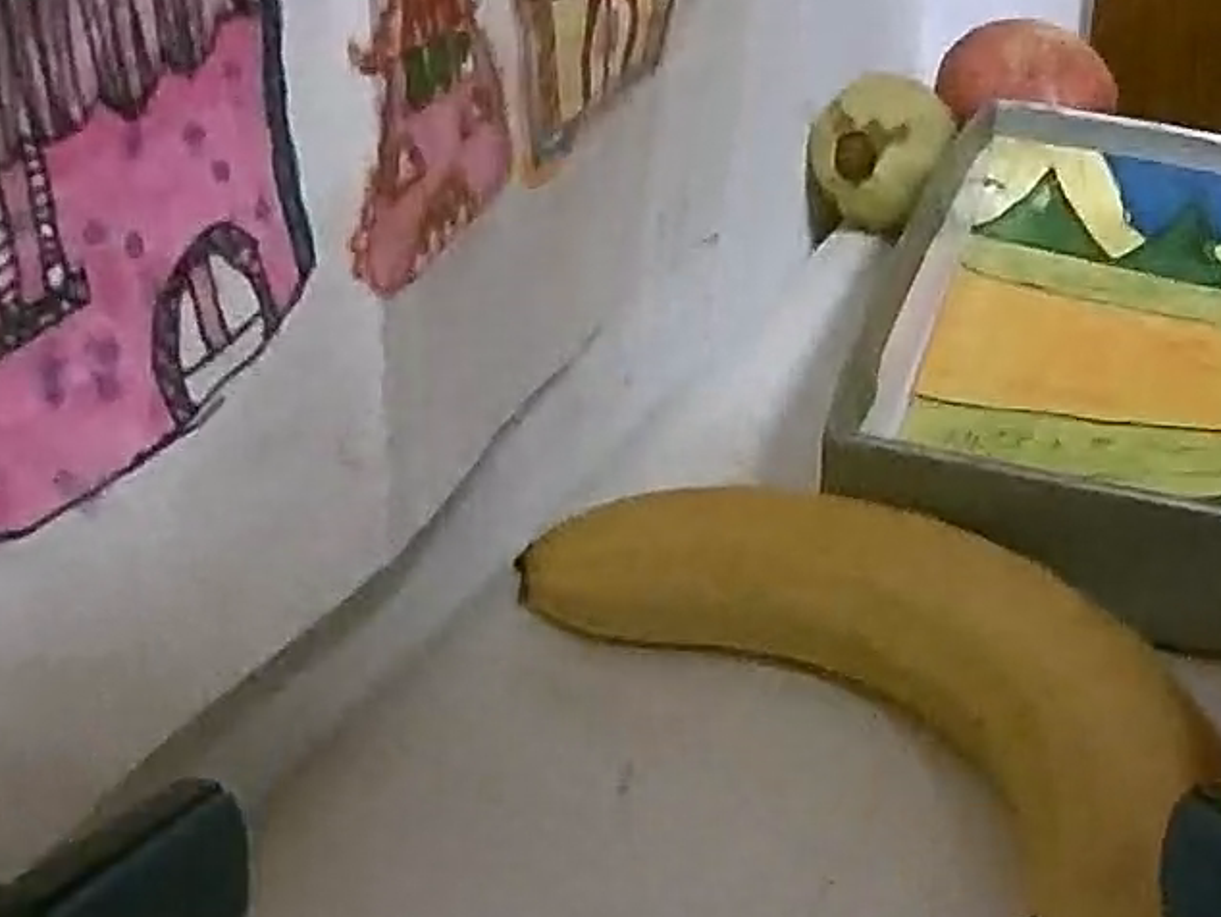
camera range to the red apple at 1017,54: 20 inches
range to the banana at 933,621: 10 inches
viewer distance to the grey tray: 10 inches
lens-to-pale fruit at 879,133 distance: 17 inches
